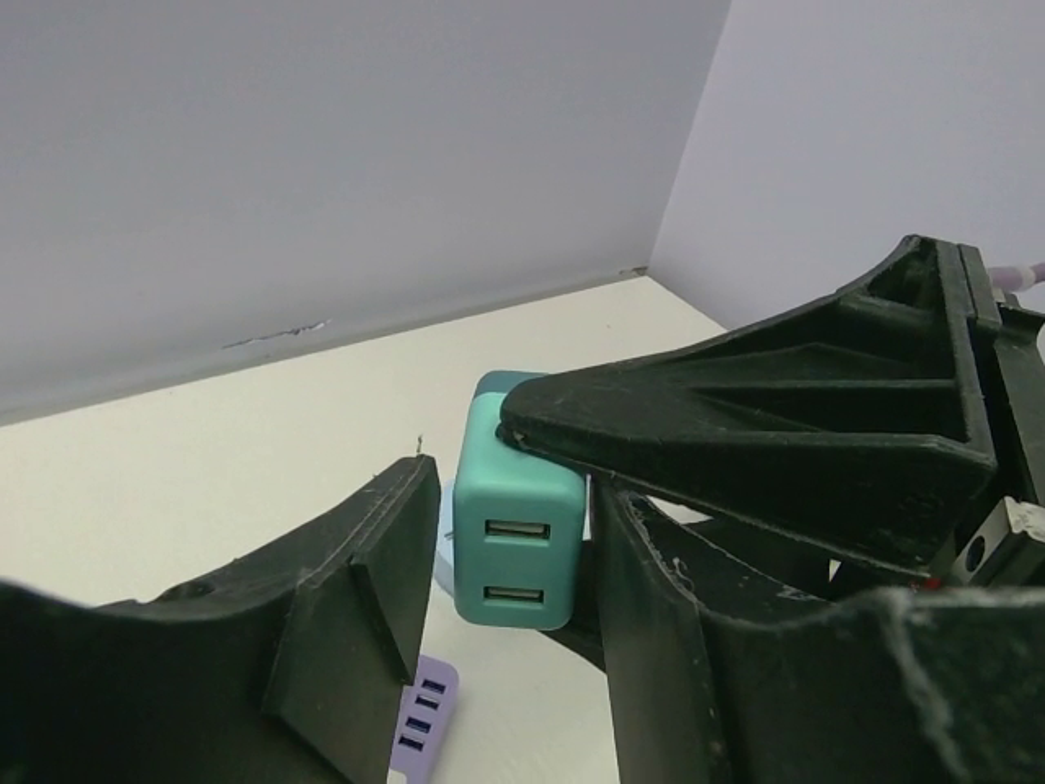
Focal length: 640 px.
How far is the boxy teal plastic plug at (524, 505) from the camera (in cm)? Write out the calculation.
Real size: about 2.4 cm
Edge pixels: (454, 497), (583, 512)
Apparent size = sqrt((583 - 454)^2 + (512 - 497)^2) = 130 px
Depth = focal length * real size / apparent size = 640 * 2.4 / 130 = 11.8 cm
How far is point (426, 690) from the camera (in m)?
0.341
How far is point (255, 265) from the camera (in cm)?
56.8
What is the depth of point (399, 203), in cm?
61.5
